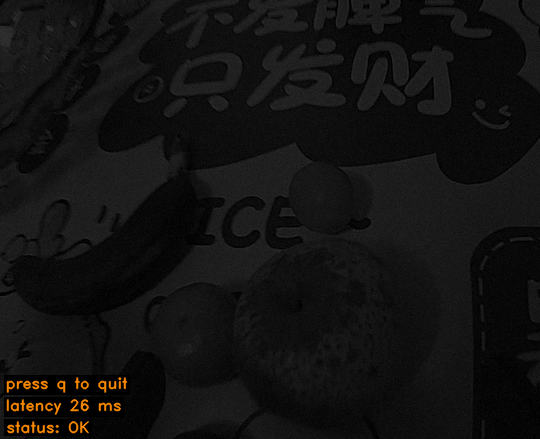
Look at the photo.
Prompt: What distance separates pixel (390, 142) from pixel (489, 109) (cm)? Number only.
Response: 7.1

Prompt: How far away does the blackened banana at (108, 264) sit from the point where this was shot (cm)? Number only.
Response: 20.2

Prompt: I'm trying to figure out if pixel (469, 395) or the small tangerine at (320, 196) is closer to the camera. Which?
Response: pixel (469, 395)

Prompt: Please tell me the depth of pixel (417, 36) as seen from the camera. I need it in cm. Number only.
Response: 28.4

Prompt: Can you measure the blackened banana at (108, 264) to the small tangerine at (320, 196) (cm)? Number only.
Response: 11.2

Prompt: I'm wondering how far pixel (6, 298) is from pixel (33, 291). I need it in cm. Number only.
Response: 6.0

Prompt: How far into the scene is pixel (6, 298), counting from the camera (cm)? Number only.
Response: 24.5

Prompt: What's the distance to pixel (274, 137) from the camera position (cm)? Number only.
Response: 25.7

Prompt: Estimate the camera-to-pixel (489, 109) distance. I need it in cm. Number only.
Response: 23.2

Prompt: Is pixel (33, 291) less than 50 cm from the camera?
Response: yes

